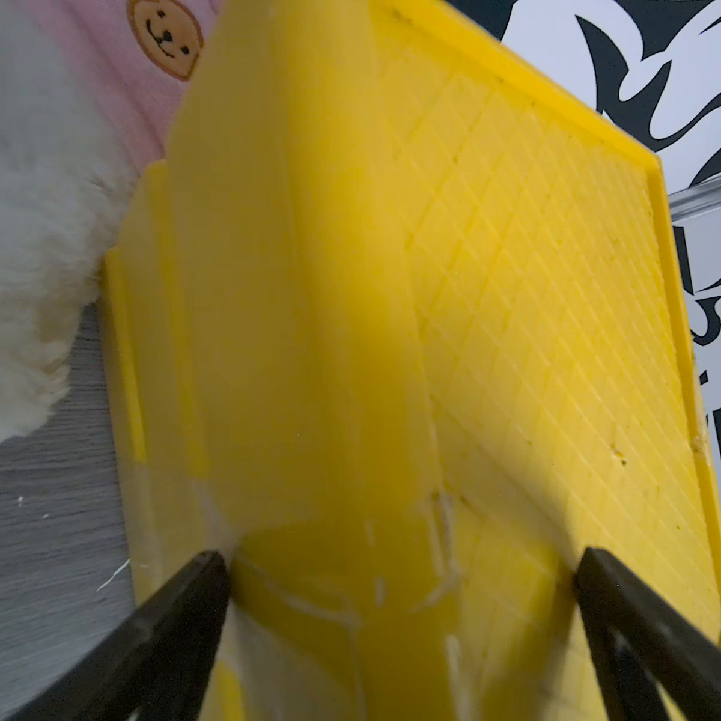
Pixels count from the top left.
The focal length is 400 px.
Suppose you drive the end effector forward by 2.7 in. Would you still come up short of the small orange bear-face emblem at pixel (165, 26)? Answer: yes
What is the lateral distance, with direction, from the gripper tips to the small orange bear-face emblem at pixel (165, 26)? Reply in plain English. Answer: Maybe 4.0 in to the left.
Which way in the onboard image, up or down, gets the tool pointing at the small orange bear-face emblem at pixel (165, 26)? Reply in plain English. Answer: Up.
